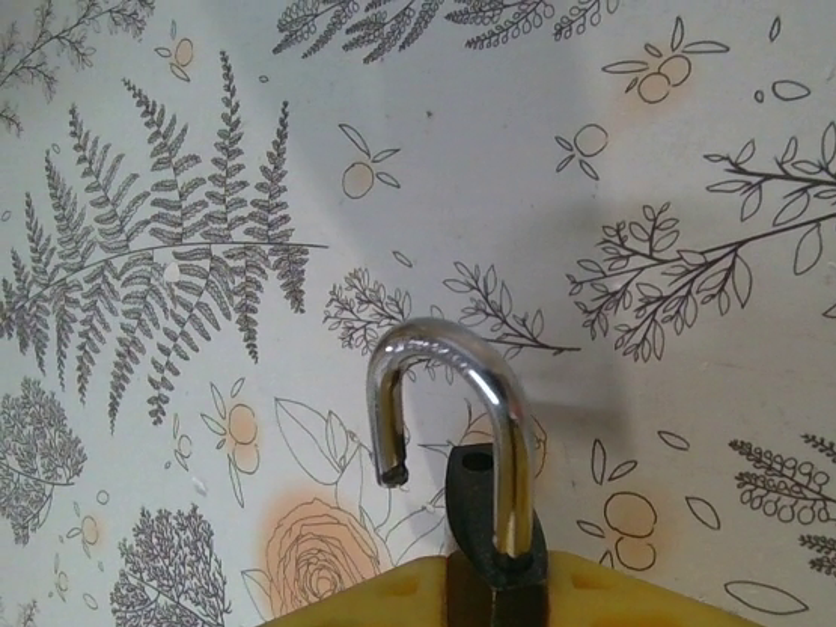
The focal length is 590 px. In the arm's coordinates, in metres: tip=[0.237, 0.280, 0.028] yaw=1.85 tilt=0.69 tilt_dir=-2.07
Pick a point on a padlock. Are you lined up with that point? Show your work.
Padlock: at (497, 599)
Spot straight below the gripper: (493, 585)
Error right in the image: about 0.008 m
Error up in the image: about 0.003 m
Image right, in the arm's axes = (cos(yaw), sin(yaw)) = (cos(1.85), sin(1.85)) = (-0.276, 0.961)
Image up, in the arm's axes = (-sin(yaw), cos(yaw)) = (-0.961, -0.276)
Move = error right * image right + error up * image up = 0.008 * (-0.276, 0.961) + 0.003 * (-0.961, -0.276) = (-0.005, 0.007) m
Goal = tip + move = (0.237, 0.280) + (-0.005, 0.007) = (0.232, 0.287) m
Distance to move = sqrt((-0.005)^2 + 0.007^2) = 0.009 m
Lined up (within 0.02 m)? 0.009 < 0.02, so yes
